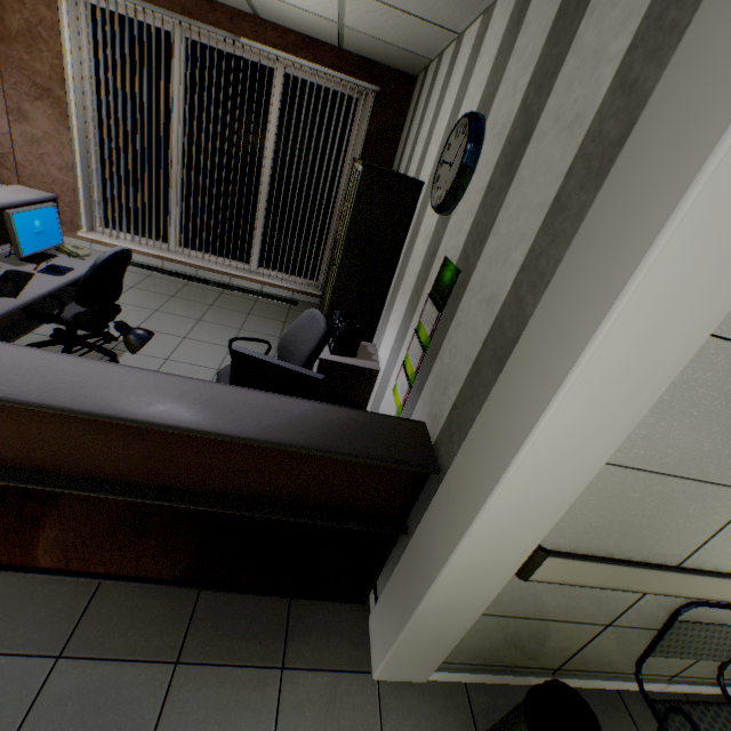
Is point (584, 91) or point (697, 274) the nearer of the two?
point (697, 274)

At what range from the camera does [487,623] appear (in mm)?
1726

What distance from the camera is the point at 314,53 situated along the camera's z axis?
14.7ft

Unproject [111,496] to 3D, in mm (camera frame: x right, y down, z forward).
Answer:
(-1075, 553, 1546)

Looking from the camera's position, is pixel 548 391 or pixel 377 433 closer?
pixel 548 391

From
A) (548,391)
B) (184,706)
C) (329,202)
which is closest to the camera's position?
(548,391)

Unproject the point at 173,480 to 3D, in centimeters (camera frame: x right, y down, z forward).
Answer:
(-85, 51, 162)

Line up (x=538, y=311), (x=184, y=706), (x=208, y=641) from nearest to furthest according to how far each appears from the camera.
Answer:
(x=538, y=311), (x=184, y=706), (x=208, y=641)

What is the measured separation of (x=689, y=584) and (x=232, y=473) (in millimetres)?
2021

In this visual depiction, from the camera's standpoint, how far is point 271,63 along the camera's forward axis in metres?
4.62

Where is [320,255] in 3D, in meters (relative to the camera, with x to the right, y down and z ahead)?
(-0.69, -1.68, 5.58)

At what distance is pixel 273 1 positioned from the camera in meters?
3.58

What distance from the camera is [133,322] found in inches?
161

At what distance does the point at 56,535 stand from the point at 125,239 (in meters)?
4.91

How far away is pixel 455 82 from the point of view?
2861 millimetres

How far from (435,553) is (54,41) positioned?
21.8 ft

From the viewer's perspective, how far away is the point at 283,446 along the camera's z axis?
146cm

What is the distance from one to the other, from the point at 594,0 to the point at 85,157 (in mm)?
6060

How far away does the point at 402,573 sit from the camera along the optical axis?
5.92 feet

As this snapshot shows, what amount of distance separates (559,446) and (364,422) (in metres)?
0.86

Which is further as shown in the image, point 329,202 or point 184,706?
point 329,202

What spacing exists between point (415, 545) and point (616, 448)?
3.28 ft

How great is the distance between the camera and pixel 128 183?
206 inches
